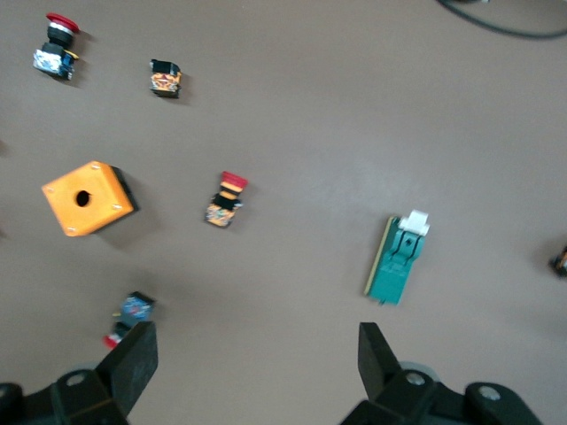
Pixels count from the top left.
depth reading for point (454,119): 51.2 cm
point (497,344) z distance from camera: 51.5 cm
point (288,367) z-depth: 50.7 cm
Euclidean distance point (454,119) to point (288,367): 44.4 cm
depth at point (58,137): 49.5 cm
